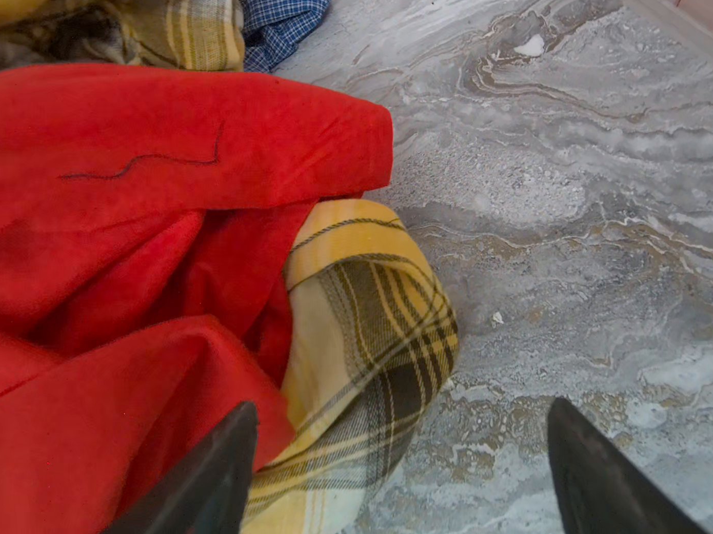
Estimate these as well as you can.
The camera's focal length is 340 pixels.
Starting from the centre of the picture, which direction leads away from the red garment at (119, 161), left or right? Right
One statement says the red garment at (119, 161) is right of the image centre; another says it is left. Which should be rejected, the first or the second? The first
